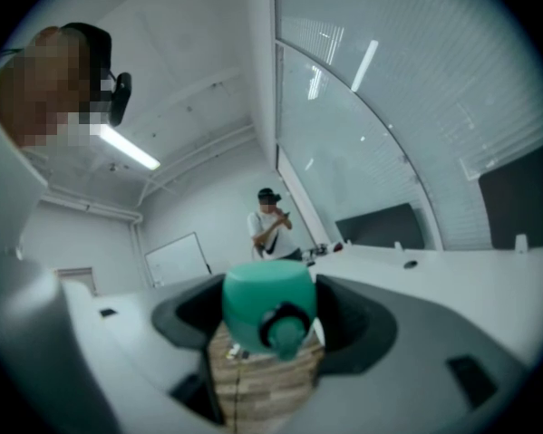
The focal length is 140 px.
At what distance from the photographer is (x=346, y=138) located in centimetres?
67.7

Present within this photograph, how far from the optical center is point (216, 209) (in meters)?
2.952

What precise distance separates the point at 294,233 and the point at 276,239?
50.53 inches

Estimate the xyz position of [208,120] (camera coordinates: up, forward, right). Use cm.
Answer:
(195.4, 222.7, -126.2)

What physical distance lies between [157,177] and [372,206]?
13.802ft

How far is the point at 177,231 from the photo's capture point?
2916 mm

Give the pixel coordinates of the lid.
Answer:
(268, 313)

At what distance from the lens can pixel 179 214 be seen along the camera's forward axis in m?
2.967

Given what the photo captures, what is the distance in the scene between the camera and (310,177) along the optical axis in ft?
4.669

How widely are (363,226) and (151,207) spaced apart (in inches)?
176.84

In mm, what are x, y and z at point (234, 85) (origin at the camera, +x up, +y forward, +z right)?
(2293, 1742, -642)

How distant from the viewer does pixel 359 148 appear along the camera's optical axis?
0.629 metres

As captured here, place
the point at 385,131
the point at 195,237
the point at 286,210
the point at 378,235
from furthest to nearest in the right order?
the point at 286,210 → the point at 195,237 → the point at 378,235 → the point at 385,131

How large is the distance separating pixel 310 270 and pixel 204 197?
2857mm

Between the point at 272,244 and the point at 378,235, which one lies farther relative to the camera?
the point at 272,244

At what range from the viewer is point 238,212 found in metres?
2.928

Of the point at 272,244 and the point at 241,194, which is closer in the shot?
the point at 272,244

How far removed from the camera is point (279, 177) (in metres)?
2.787
